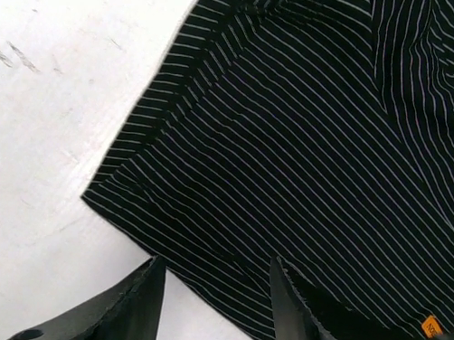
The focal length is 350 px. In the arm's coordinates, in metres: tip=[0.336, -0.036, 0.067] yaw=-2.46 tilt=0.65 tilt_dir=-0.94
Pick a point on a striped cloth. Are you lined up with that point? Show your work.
Striped cloth: at (327, 127)
Where the gripper would land if lowered straight down: (218, 227)
Error right in the picture ≈ 0.059 m
Error up in the picture ≈ 0.057 m
Picture right, in the arm's axes = (cos(yaw), sin(yaw)) = (cos(-2.46), sin(-2.46)) = (-0.777, -0.630)
Picture up, in the arm's axes = (-sin(yaw), cos(yaw)) = (0.630, -0.777)
Move = error right × picture right + error up × picture up = 0.059 × (-0.777, -0.630) + 0.057 × (0.630, -0.777) = (-0.010, -0.081) m
Goal = tip + move = (0.336, -0.036) + (-0.010, -0.081) = (0.326, -0.117) m
Length of the move = √((-0.010)² + (-0.081)²) = 0.082 m
Lined up (within 0.02 m)? 0.082 ≥ 0.02, so no
